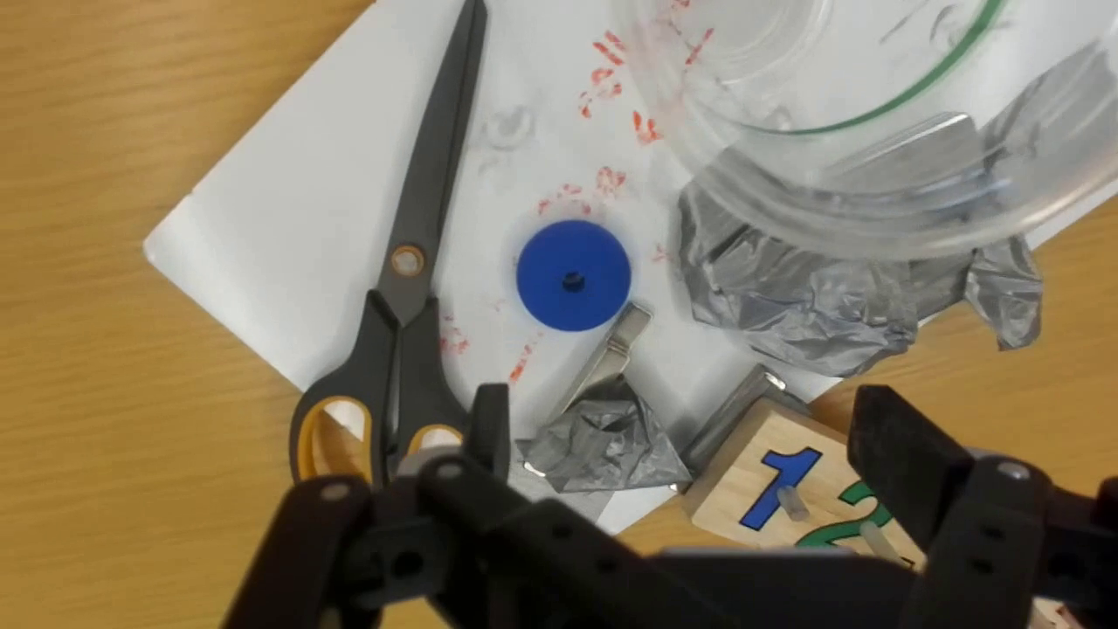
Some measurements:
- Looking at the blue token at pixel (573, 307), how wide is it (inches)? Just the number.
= 1.5
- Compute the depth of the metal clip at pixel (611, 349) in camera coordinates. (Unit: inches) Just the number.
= 8.7
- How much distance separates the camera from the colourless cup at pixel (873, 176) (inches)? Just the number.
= 7.9
